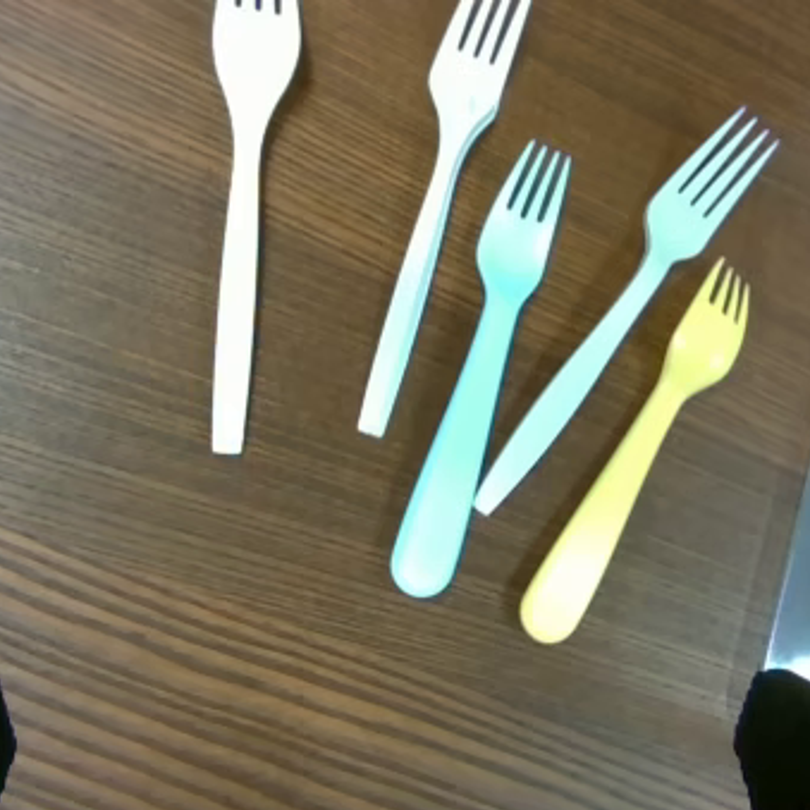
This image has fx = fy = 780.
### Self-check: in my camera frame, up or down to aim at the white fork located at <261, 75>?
up

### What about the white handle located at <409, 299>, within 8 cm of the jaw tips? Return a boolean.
false

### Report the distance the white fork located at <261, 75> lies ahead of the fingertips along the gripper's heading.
20.1 cm

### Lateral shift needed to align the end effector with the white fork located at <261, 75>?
3.8 cm to the left

